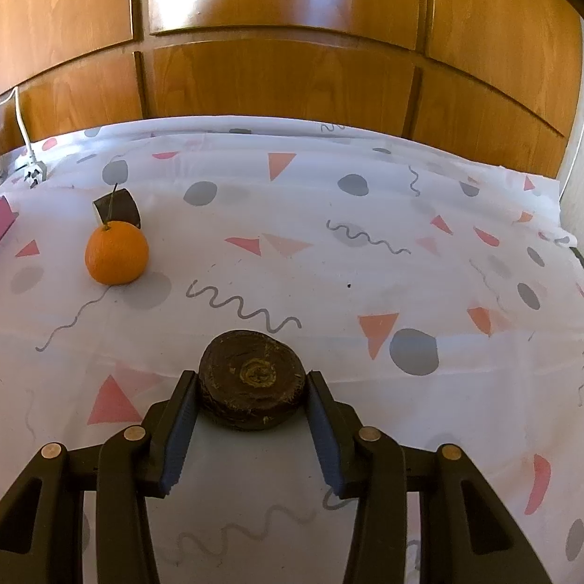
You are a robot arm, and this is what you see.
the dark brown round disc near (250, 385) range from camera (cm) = 10.4
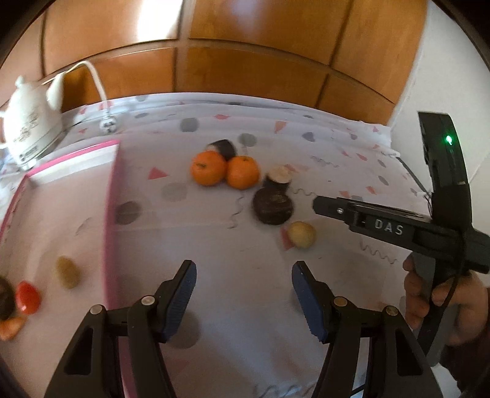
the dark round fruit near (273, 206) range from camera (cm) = 18.0
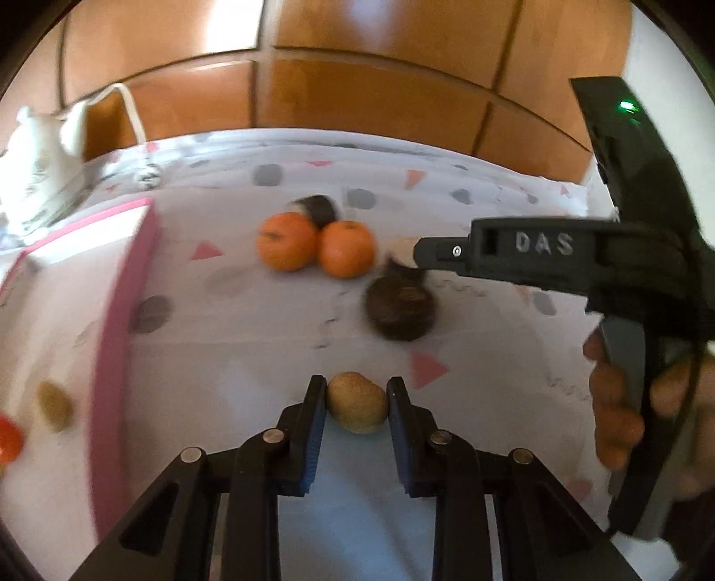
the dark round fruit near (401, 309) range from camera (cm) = 14.5
